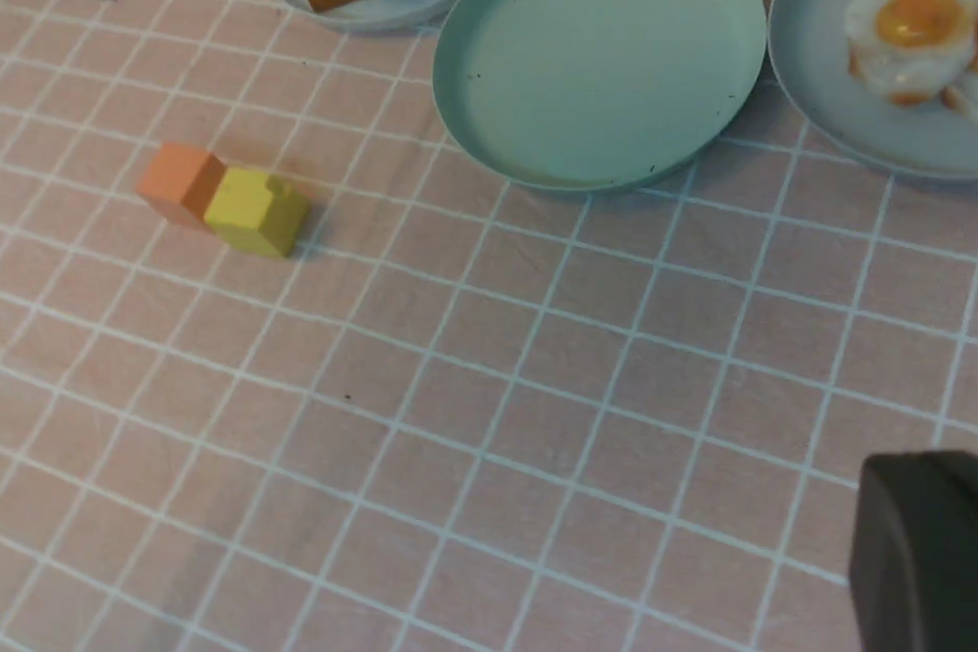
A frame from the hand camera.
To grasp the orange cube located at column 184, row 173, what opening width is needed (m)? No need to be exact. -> approximately 0.04 metres
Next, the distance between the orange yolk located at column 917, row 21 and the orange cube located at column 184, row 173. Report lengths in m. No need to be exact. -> approximately 0.40 metres
